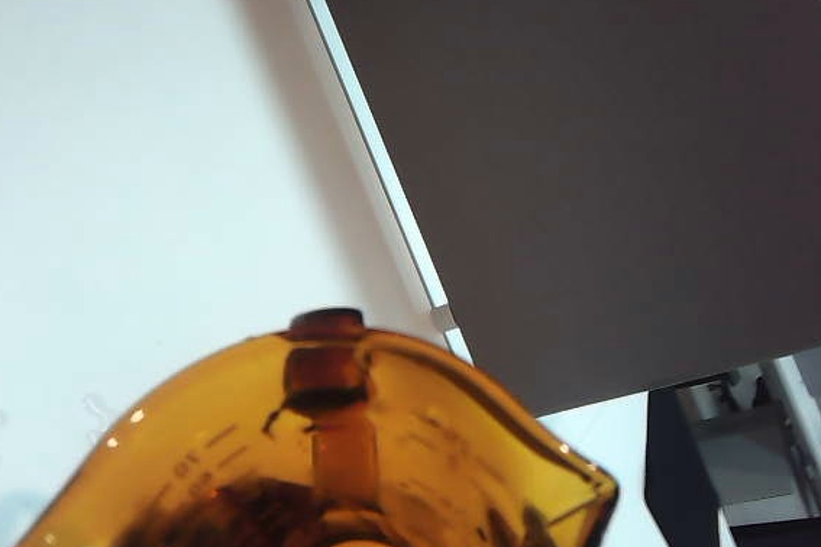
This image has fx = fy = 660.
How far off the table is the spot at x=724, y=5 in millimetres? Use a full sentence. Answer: Measured up from the table, the spot at x=724, y=5 is at 290 millimeters.
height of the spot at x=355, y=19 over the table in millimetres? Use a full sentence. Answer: Measured up from the table, the spot at x=355, y=19 is at 49 millimeters.
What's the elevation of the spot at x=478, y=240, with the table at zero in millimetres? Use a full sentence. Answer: The spot at x=478, y=240 is 75 millimeters above the table.
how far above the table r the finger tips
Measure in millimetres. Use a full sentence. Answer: The tool tip's height over the table is 209 millimeters.
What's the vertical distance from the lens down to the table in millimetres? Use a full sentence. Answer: The camera is 276 millimeters above the table.
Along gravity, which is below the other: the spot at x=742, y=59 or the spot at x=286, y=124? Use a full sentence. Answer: The one that's lower is the spot at x=286, y=124.
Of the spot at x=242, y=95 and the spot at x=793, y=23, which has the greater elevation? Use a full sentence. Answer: The one that's higher is the spot at x=793, y=23.
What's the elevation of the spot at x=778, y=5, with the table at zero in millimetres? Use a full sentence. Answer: The spot at x=778, y=5 is 316 millimeters above the table.
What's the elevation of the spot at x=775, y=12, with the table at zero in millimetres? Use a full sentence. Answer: Relative to the table, the height of the spot at x=775, y=12 is 313 millimeters.
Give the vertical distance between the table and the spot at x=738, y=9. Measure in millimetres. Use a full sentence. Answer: Relative to the table, the height of the spot at x=738, y=9 is 296 millimeters.
